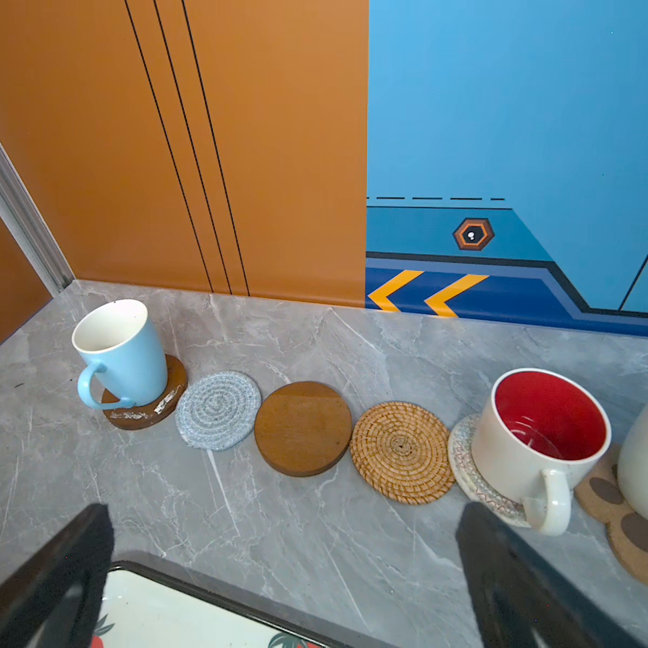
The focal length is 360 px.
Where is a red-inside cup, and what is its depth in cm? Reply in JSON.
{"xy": [548, 412], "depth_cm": 34.1}
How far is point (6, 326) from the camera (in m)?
0.669
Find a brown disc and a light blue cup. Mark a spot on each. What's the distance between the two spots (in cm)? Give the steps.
Brown disc: pixel (304, 419), depth ≈ 41.1 cm
Light blue cup: pixel (116, 360), depth ≈ 38.6 cm
Gap in the image plane ≈ 21.0 cm
Depth gap = 41.1 - 38.6 = 2.5 cm
Straight-line distance = sqrt(gap in the image plane^2 + depth gap^2) = sqrt(21.0^2 + 2.5^2) = 21.1 cm
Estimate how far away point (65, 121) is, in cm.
53.8
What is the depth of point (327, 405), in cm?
42.1
